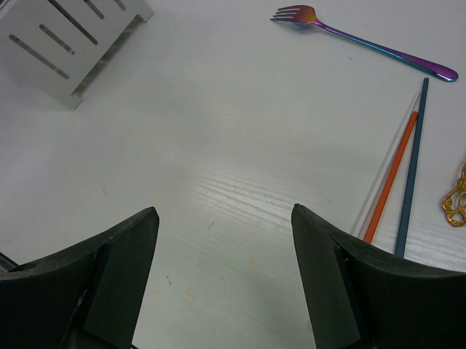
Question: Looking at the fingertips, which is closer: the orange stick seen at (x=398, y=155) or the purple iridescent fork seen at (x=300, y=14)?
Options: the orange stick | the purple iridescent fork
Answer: the orange stick

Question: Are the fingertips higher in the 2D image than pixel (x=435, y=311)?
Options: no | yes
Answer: yes

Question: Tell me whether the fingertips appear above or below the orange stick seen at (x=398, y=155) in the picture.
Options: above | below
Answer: below

